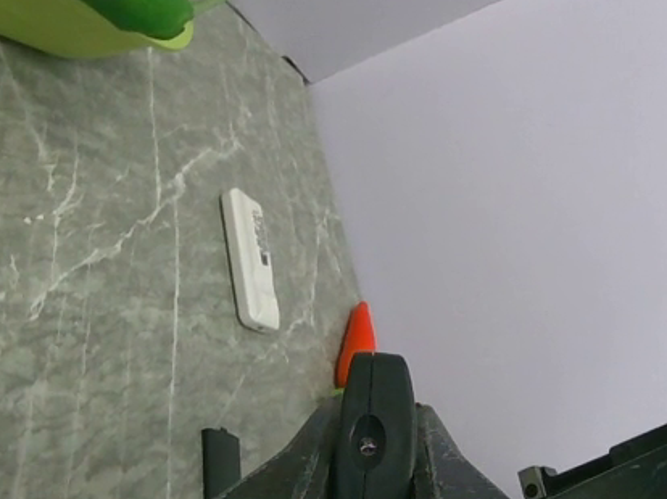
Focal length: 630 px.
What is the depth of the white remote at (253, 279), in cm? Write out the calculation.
Physical span ≈ 13.2 cm
Edge pixels: (240, 192), (261, 331)
Span in pixels = √((261 − 240)² + (331 − 192)²) = 141 px
Distance = focal length × physical span / span in pixels = 630 × 13.2 / 141 = 59.0 cm
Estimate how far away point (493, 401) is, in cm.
83.9
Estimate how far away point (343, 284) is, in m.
0.811
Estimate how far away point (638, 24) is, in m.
0.803
